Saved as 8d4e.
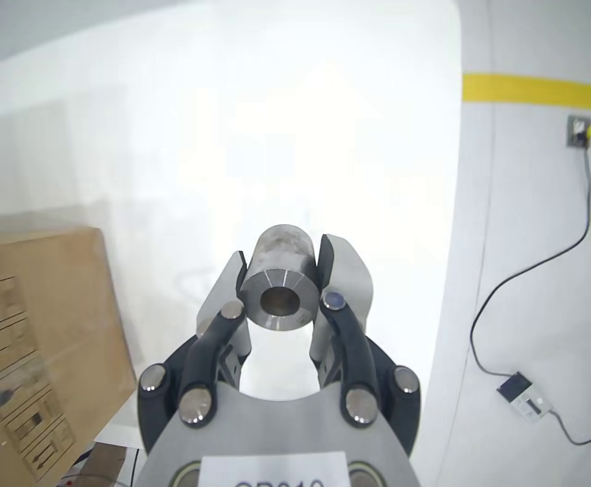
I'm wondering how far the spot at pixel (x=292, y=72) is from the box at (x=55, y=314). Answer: 0.334 m
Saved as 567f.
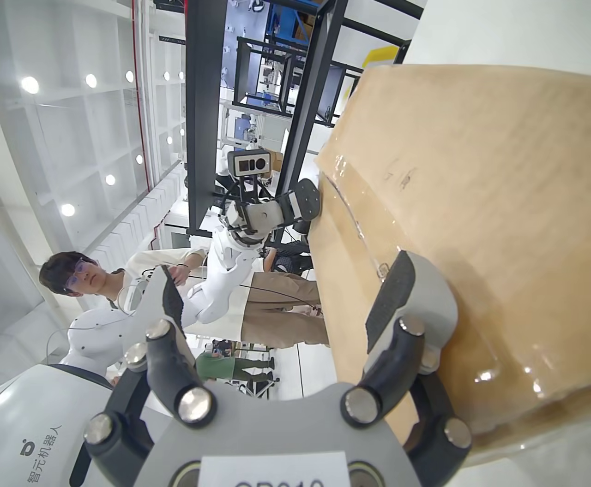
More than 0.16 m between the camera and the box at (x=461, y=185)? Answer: No
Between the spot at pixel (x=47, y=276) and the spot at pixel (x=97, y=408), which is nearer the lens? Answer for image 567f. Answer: The spot at pixel (x=97, y=408)
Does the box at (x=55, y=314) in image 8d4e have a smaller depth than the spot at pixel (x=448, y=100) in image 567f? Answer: No
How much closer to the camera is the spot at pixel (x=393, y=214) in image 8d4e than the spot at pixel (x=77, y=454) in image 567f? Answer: 0.055 m
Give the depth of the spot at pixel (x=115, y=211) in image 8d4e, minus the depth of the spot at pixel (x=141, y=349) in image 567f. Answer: 0.185 m
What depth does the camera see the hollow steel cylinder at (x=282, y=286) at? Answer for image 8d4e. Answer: 0.093 m
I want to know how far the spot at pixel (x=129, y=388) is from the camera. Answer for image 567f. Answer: 0.070 m
